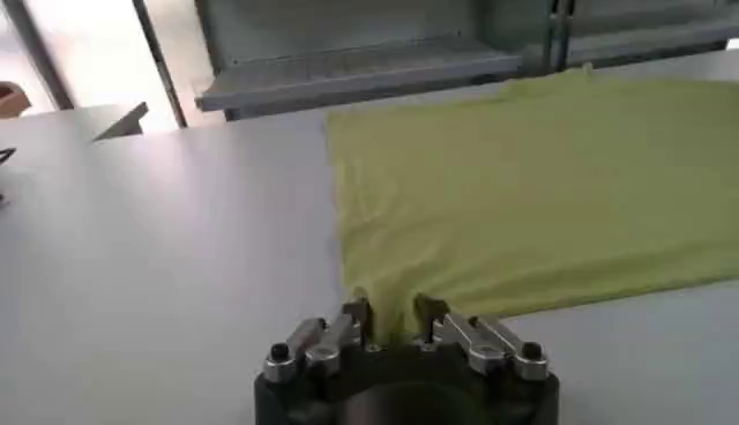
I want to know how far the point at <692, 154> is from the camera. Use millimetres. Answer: 363 mm
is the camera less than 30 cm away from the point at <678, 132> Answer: No
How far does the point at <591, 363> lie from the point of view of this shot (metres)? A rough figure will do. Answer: 0.19 m
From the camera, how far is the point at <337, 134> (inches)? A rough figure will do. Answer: 19 in
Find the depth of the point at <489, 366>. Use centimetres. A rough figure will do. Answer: 13 cm
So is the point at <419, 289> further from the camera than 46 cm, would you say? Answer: No
